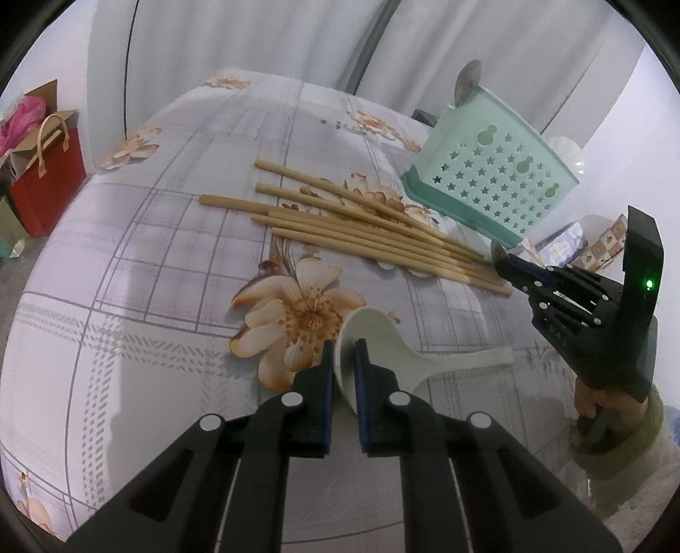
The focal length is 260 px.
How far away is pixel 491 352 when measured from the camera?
0.179m

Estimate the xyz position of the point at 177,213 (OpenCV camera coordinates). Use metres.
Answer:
(-0.108, -0.049, 0.144)

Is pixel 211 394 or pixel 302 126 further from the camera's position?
pixel 302 126

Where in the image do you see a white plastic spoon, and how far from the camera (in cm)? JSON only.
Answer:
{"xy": [391, 345], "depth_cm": 14.8}

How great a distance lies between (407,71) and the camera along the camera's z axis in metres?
0.750

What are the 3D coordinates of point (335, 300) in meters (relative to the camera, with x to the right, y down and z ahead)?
(-0.003, 0.008, 0.154)

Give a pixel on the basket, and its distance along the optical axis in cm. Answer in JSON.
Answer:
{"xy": [493, 169], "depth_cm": 21.7}

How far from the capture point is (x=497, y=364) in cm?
17.5

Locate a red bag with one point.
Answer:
(46, 169)

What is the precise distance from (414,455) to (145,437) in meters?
0.107

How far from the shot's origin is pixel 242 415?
100 millimetres

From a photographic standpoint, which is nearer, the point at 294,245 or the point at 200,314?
the point at 200,314

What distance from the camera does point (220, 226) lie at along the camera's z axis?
152mm

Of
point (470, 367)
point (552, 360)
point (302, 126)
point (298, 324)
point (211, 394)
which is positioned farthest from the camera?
point (302, 126)

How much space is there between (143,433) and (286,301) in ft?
0.337

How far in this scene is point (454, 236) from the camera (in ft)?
0.824

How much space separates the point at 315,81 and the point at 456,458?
1.132 meters

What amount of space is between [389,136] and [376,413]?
1.345 ft

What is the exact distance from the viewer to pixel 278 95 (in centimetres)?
32.7

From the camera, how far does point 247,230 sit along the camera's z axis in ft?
0.519
